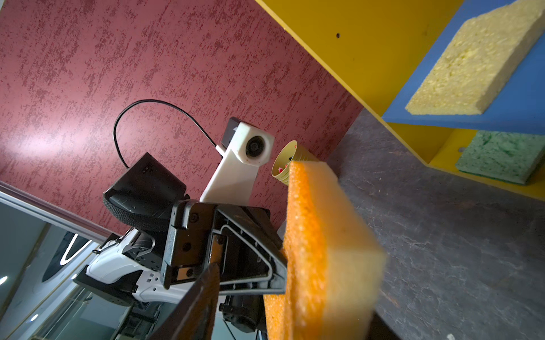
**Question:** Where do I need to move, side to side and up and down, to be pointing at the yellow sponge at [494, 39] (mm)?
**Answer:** right 228 mm and up 107 mm

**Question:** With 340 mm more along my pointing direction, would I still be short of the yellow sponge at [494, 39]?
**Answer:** no

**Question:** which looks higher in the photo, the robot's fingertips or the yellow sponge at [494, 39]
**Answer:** the yellow sponge at [494, 39]

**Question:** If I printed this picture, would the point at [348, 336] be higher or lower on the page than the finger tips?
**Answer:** lower

